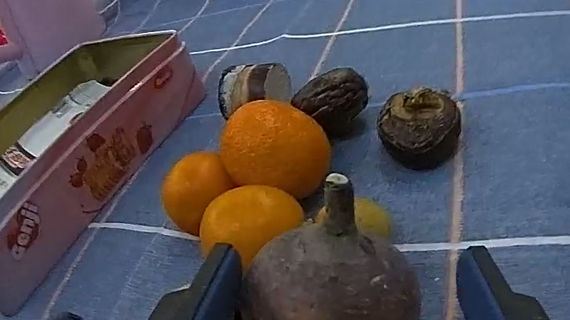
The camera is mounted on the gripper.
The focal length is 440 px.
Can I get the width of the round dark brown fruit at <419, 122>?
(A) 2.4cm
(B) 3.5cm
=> B
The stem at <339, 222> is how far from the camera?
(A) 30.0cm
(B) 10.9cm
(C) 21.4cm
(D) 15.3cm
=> B
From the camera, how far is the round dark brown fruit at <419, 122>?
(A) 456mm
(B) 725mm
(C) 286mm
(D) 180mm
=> D
